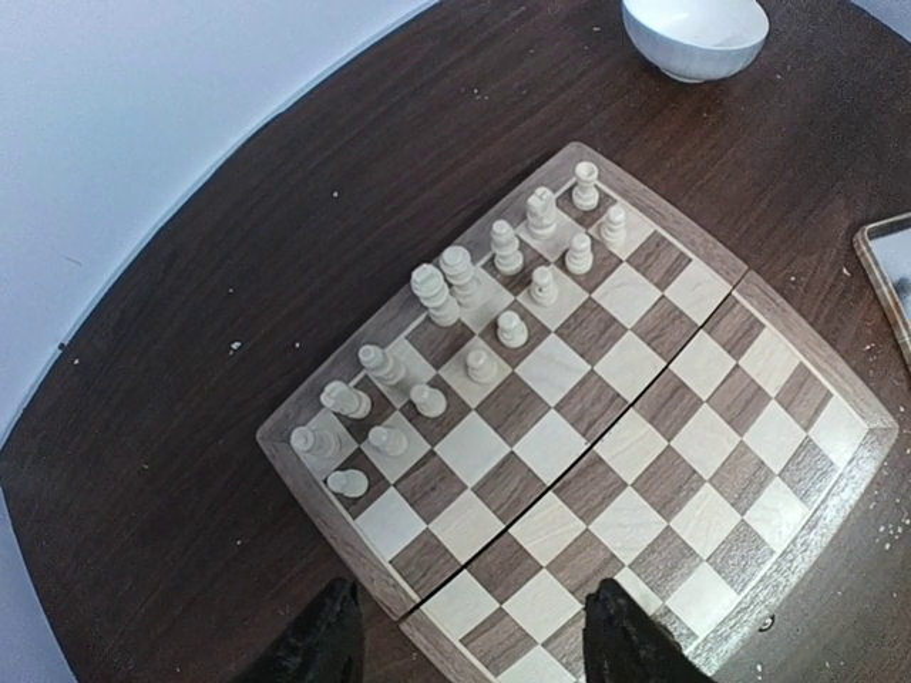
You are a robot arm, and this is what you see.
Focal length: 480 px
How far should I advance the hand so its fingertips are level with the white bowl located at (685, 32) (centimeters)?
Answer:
34.1 centimeters.
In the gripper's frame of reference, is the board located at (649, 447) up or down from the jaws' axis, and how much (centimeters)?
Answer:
5.5 centimeters down.
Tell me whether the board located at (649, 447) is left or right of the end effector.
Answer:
Right.
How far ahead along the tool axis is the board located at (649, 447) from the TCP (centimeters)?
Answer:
13.4 centimeters.
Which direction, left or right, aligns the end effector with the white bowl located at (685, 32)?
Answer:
Right.
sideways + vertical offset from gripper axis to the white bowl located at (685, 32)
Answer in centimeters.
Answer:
18.0 centimeters right / 20.7 centimeters up.
